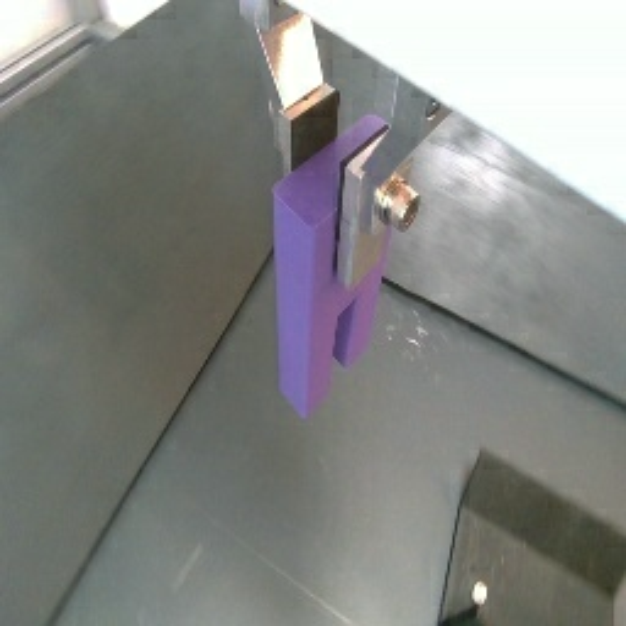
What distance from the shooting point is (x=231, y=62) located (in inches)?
16.30

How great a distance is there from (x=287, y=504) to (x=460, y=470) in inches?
6.15

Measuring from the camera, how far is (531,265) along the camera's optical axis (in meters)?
0.39

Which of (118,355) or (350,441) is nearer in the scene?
(118,355)

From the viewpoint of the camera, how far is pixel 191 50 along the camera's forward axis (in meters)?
0.38

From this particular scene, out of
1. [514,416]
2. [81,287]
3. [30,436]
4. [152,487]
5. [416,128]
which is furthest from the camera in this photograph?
[514,416]

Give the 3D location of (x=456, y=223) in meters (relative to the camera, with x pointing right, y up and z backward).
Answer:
(0.159, 0.073, -0.403)

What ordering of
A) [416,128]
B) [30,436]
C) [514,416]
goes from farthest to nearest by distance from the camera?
1. [514,416]
2. [30,436]
3. [416,128]

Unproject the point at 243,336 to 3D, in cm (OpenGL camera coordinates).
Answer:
(-6.4, -1.6, -39.4)

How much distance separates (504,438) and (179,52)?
0.42 metres

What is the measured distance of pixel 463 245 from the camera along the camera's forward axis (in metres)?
0.40

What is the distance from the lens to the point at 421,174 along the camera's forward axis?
411 millimetres

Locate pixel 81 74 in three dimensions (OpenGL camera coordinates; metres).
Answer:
(-0.179, 0.145, -0.303)

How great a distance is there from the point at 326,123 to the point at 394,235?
0.29m

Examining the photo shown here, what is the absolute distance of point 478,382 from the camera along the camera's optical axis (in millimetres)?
383

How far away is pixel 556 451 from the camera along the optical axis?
353mm

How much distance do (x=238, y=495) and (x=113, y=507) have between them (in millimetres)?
98

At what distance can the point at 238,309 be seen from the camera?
1.340 feet

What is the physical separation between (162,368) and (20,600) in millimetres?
152

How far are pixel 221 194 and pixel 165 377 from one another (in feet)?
0.49

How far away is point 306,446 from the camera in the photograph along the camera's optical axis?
1.127ft

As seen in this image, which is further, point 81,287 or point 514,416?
point 514,416

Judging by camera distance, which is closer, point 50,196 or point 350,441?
point 50,196
